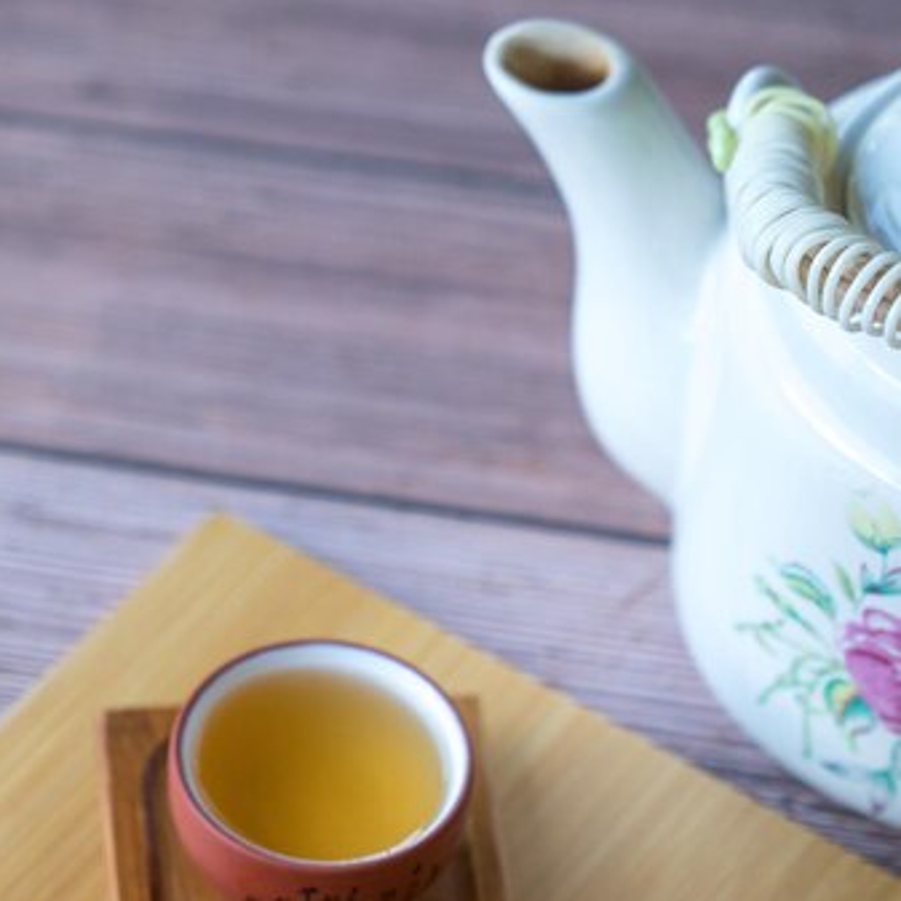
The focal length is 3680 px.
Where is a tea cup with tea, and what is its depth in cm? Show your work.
Location: (319, 782)
Endpoints: (169, 763), (466, 800)
Apparent span = sqrt((466 - 169)^2 + (800 - 763)^2) = 299 px
Actual span: about 5.7 cm
Distance = focal length * actual span / apparent span = 3680 * 5.7 / 299 = 70.2 cm
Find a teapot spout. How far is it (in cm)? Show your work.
Location: (618, 228)
Endpoints: (576, 25), (672, 495)
Apparent span = sqrt((672 - 576)^2 + (495 - 25)^2) = 480 px
Actual span: about 9.3 cm
Distance = focal length * actual span / apparent span = 3680 * 9.3 / 480 = 71.3 cm
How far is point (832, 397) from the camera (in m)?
0.665
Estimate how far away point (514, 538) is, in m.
0.822
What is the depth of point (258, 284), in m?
0.868
